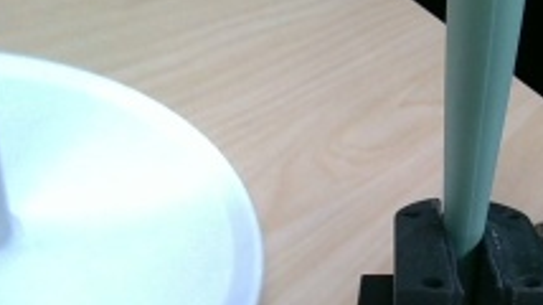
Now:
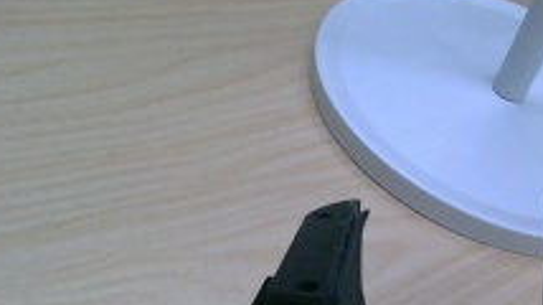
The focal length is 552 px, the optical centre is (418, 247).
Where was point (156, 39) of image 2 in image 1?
out of view
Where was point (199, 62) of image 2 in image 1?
out of view
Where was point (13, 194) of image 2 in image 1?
out of view
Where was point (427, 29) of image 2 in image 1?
out of view
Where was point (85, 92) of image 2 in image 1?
out of view
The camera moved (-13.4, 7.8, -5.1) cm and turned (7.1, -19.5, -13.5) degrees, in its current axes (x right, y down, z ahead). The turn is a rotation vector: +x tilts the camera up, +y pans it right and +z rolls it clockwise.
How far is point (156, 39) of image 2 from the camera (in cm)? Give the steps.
Same point in image 1: out of view, so can't triangulate
Estimated depth ≈ 25.5 cm
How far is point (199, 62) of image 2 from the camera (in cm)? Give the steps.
Same point in image 1: out of view, so can't triangulate
Estimated depth ≈ 25.5 cm
